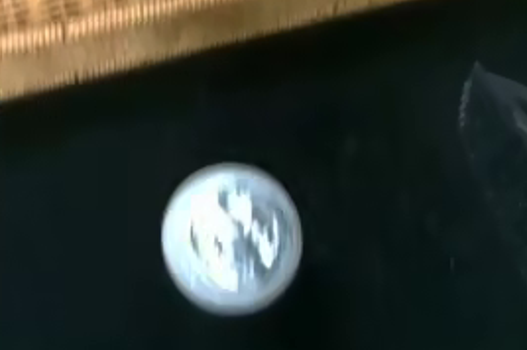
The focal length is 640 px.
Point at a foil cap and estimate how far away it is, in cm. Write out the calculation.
Position in the image: (233, 236)
Opposite edges: (232, 164), (232, 315)
Size in the image = 315 − 164 = 151 px
True size ≈ 4.5 cm
Distance = focal length × true size ÷ size in the image = 640 × 4.5 ÷ 151 = 19.1 cm
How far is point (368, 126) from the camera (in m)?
0.336
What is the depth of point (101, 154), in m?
0.337
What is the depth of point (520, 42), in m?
0.343
